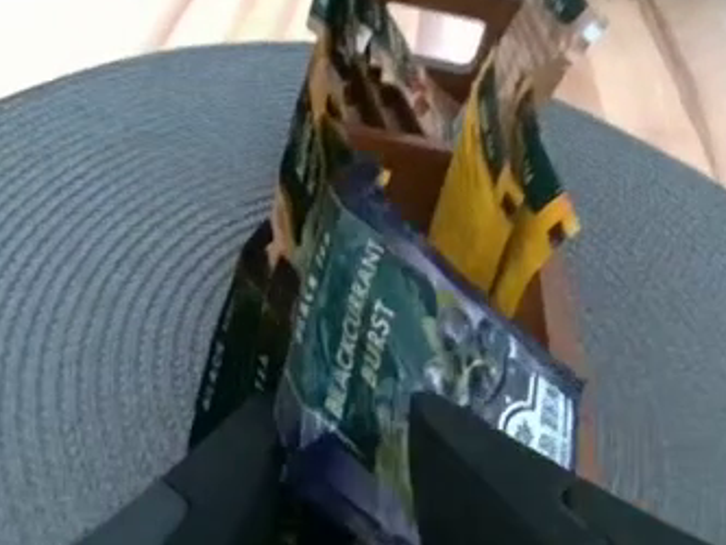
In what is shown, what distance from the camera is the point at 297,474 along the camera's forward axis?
0.096 m

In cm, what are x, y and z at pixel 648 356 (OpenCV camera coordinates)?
(9.3, 2.8, 24.4)

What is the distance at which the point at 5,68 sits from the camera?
28.2cm

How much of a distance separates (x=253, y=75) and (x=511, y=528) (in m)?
0.272

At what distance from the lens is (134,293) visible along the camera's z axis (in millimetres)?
214

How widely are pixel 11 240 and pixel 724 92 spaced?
1.171 ft

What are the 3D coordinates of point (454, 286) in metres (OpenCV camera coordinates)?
(0.014, 0.002, 0.111)

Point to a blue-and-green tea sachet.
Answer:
[421, 352]

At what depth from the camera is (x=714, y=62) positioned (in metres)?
0.415

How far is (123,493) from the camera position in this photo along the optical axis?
170 mm

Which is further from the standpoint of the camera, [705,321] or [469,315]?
[705,321]

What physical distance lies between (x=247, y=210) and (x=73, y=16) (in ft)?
0.497

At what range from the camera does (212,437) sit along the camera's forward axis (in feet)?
0.276

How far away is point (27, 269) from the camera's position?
210 mm

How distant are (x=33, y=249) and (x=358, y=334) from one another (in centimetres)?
15.4

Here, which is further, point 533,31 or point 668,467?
point 668,467

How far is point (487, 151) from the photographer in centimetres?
17.6

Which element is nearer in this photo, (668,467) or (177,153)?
(668,467)
